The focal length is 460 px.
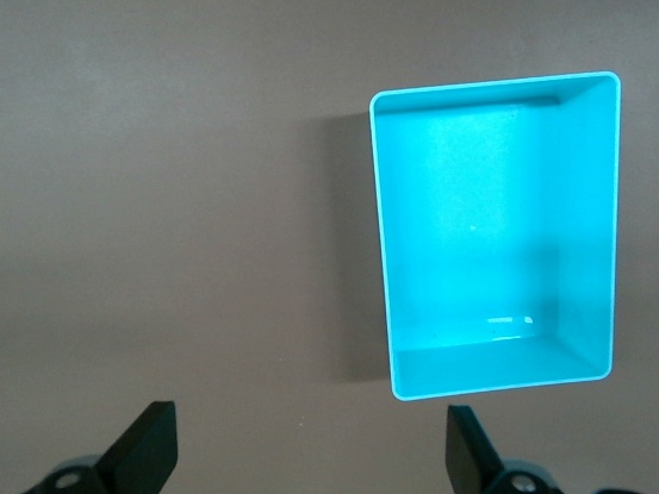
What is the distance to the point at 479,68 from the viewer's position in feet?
1.706

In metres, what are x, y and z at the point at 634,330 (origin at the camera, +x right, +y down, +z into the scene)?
(0.400, 0.110, 0.586)

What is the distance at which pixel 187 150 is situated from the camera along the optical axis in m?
0.539

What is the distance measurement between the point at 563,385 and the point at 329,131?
1.482 feet

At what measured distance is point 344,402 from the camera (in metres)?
0.606

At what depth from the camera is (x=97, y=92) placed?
526 mm

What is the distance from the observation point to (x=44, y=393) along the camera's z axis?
1.975ft

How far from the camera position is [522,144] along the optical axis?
21.12 inches

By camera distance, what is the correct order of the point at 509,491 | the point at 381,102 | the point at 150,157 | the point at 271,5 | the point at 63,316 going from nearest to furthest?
the point at 509,491, the point at 381,102, the point at 271,5, the point at 150,157, the point at 63,316

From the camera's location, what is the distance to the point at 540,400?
23.87 inches

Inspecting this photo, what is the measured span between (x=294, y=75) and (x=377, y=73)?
0.093 metres

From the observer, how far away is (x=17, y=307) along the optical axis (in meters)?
0.578

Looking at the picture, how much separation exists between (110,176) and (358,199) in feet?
0.957

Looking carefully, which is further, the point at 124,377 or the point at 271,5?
the point at 124,377

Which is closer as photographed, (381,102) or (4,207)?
(381,102)

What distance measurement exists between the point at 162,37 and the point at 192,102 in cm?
7.6

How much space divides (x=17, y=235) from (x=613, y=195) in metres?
0.679

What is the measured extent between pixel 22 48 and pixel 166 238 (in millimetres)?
258

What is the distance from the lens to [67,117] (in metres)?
0.532

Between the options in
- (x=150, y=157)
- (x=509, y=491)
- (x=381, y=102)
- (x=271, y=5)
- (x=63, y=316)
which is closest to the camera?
(x=509, y=491)

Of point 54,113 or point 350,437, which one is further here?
point 350,437

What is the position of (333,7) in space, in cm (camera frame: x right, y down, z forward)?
(0.4, -26.5, 50.7)

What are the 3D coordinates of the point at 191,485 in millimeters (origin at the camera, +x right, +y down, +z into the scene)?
(-188, 324, 631)
